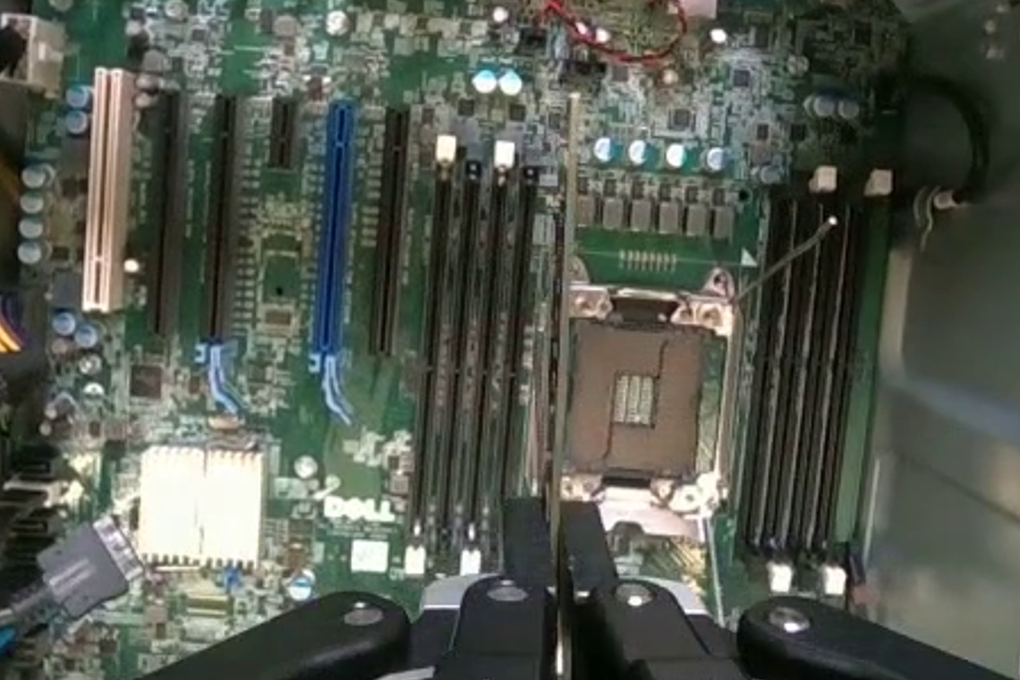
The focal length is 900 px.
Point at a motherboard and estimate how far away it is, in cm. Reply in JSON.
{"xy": [384, 266], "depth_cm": 32.8}
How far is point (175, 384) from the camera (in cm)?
33.3
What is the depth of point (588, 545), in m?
0.131
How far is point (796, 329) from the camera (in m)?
0.337
